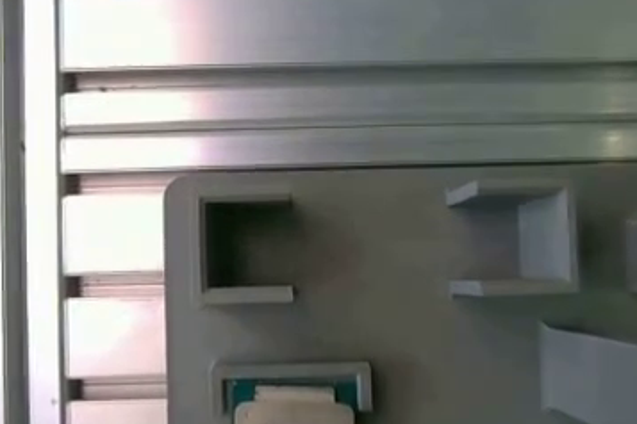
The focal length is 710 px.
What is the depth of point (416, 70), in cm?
27.9
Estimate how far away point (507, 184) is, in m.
0.232
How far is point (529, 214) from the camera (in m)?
0.258
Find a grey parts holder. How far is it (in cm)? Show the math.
Location: (539, 211)
Edge pixels: (510, 181), (514, 295)
Size in pixels = sqrt((514 - 510)^2 + (295 - 181)^2) = 114 px
Real size ≈ 3.7 cm
Depth = focal length * real size / size in pixels = 710 * 3.7 / 114 = 23.0 cm
